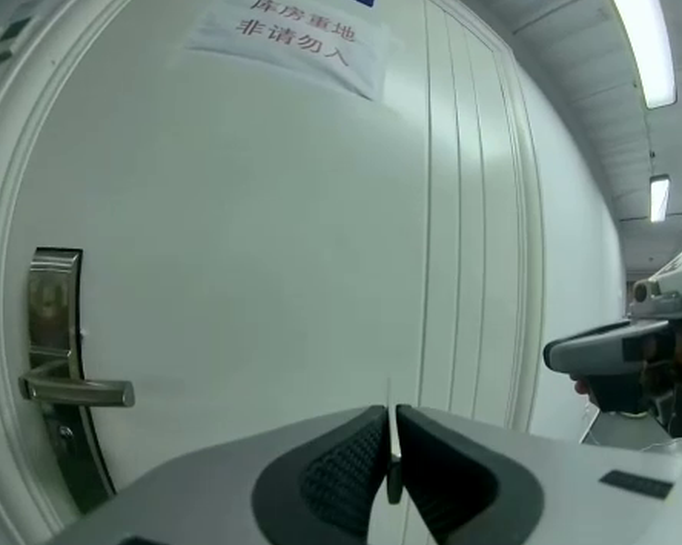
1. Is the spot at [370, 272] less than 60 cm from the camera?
yes
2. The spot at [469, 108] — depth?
44.0 cm
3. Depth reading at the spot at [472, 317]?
38.5 cm
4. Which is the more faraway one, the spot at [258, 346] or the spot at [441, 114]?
the spot at [441, 114]
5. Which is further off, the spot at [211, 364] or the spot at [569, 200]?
the spot at [569, 200]
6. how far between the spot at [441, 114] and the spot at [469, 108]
12.7 cm
